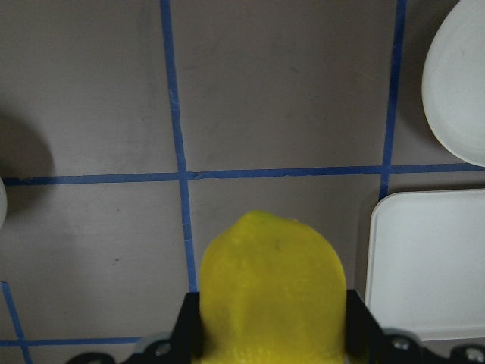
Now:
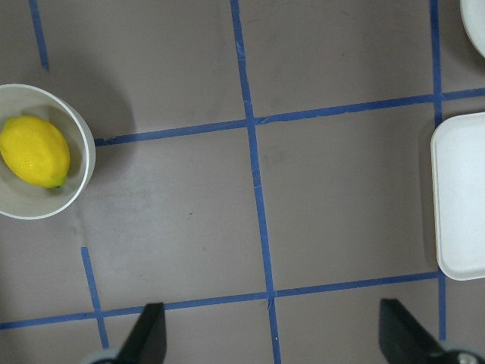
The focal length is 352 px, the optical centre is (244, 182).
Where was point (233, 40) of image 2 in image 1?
[167, 88]
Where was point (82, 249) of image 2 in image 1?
[3, 283]
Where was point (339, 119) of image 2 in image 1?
[279, 182]
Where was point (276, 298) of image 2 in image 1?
hidden
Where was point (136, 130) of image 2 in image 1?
[56, 173]
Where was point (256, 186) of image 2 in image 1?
[186, 240]
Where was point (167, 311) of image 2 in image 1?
[92, 345]
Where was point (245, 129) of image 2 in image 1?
[176, 182]
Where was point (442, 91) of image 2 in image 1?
[392, 163]
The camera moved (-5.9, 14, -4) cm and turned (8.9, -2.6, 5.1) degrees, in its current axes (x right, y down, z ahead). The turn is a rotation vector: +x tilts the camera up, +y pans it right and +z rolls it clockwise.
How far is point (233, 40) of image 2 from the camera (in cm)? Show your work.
In image 1: (167, 88)
Lens distortion: small
With the camera's turn undone = (167, 88) rotated by (-8.9, 2.6, -5.1) degrees = (180, 151)
Disparity in y = 151 - 40 = 111 px
Pixels from centre = 151 - 182 = -31 px
Depth = (focal length * move down - pixels from centre * move ahead) / disparity = (352 * 14 - (-31) * (-4)) / 111 = (4928 - 124) / 111 = 4804 / 111 = 43.3 cm
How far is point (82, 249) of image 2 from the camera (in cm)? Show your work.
In image 1: (3, 283)
Lens distortion: small
With the camera's turn undone = (3, 283) rotated by (-8.9, 2.6, -5.1) degrees = (24, 363)
Disparity in y = 363 - 249 = 114 px
Pixels from centre = 363 - 182 = 181 px
Depth = (focal length * move down - pixels from centre * move ahead) / disparity = (352 * 14 - 181 * (-4)) / 114 = (4928 - (-724)) / 114 = 5652 / 114 = 49.6 cm
